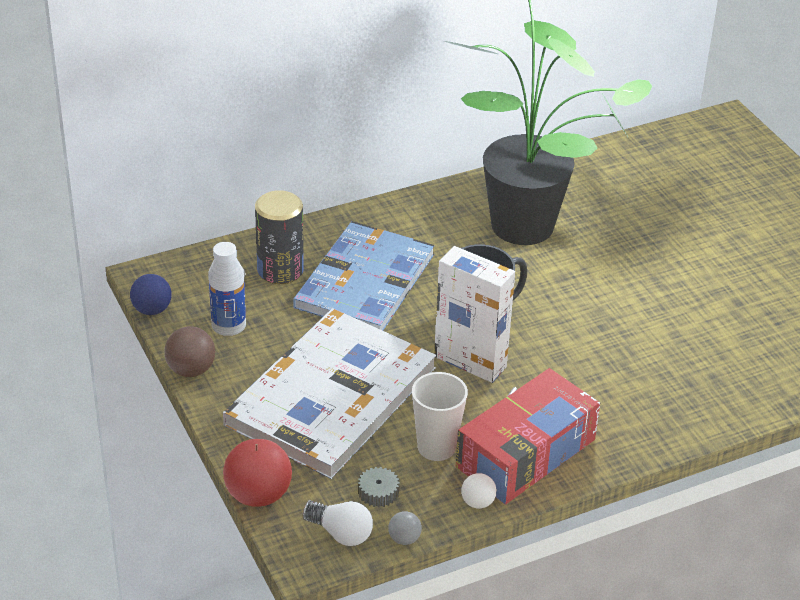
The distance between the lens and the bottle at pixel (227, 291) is 2.29 m.
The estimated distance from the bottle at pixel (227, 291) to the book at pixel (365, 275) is 0.22 m.
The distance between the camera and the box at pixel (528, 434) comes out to 2.12 m.
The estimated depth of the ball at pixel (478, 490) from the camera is 2.08 m.
